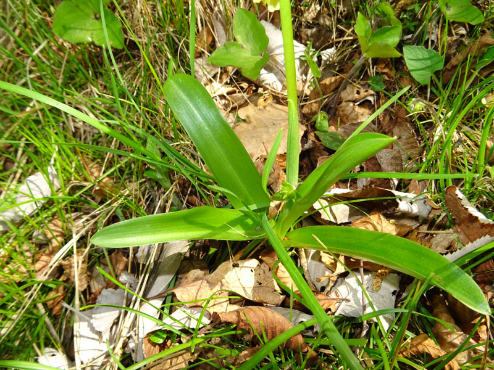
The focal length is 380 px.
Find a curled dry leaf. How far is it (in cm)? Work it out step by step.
Pixel: (263, 324)
Edges: (213, 313), (315, 354)
Span in the image = √((315 − 213)² + (354 − 313)²) = 110 px
Actual span ≈ 6.7 cm
Distance = focal length × actual span ÷ span in the image = 380 × 6.7 ÷ 110 = 23.1 cm
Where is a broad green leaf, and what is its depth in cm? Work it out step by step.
Pixel: (180, 227)
Edges: (92, 237), (259, 224)
Span in the image = √((259 − 92)² + (237 − 224)²) = 168 px
Actual span ≈ 9.9 cm
Distance = focal length × actual span ÷ span in the image = 380 × 9.9 ÷ 168 = 22.4 cm
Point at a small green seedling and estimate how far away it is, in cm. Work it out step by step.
Pixel: (244, 46)
Edges: (240, 71), (252, 13)
Span in the image = √((252 − 240)² + (71 − 13)²) = 59 px
Actual span ≈ 4.6 cm
Distance = focal length × actual span ÷ span in the image = 380 × 4.6 ÷ 59 = 29.6 cm
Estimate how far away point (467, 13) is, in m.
0.277
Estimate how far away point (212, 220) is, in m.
0.233
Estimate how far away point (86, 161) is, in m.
0.342
